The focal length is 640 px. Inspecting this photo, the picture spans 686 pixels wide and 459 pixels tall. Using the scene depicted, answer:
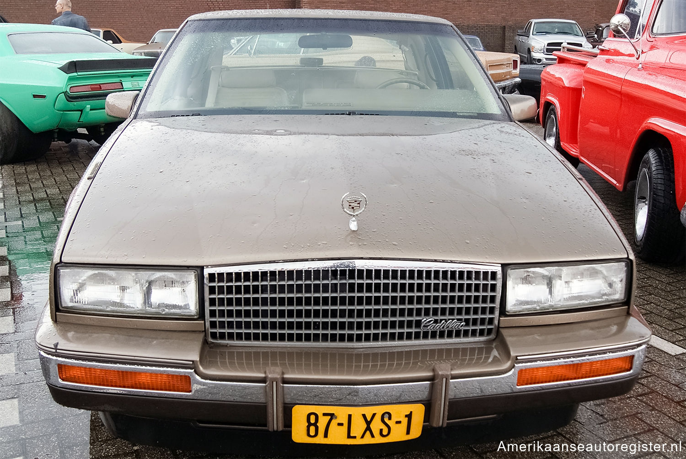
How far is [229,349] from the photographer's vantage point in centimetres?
183

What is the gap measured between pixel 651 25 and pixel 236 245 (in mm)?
3820

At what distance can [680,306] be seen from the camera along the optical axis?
3.59m

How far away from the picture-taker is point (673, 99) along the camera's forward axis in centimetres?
354

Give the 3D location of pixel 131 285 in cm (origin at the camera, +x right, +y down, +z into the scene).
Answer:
(-61, 16, 185)

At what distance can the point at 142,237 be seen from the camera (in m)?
1.89

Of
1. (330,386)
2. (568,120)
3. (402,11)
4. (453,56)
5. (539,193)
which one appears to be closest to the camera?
(330,386)

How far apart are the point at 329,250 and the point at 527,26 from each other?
2259 cm

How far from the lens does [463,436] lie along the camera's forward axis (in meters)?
1.93

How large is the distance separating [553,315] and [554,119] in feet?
16.3

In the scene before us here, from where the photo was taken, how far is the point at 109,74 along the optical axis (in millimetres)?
6723

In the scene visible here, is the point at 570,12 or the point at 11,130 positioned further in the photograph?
the point at 570,12

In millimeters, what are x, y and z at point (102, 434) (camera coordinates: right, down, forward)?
(-879, 752, 2338)

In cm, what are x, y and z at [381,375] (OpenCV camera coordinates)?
(10, 39, 173)

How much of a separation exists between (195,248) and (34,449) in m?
1.05

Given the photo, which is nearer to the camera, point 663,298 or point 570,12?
point 663,298

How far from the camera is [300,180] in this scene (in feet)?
6.98

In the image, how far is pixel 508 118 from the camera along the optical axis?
3.01 metres

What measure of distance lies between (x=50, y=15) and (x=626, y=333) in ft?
90.3

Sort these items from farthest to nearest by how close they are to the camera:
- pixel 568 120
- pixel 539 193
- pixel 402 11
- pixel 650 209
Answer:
pixel 402 11 > pixel 568 120 > pixel 650 209 > pixel 539 193

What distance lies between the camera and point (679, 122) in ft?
11.5

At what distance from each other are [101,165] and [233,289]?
900 millimetres
